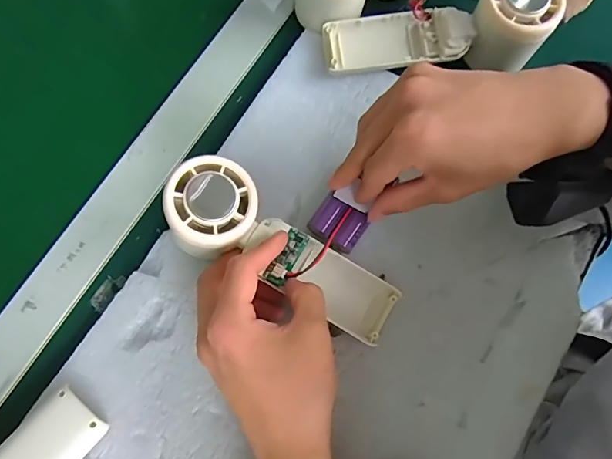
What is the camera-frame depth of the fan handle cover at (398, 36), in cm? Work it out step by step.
Opposite edges: (323, 51), (474, 30)
Real span across the view: about 11.7 cm
Apparent span = sqrt((474 - 323)^2 + (51 - 30)^2) = 152 px
Focal length: about 440 px
Distance from the camera = focal length * real span / apparent span = 440 * 11.7 / 152 = 33.9 cm
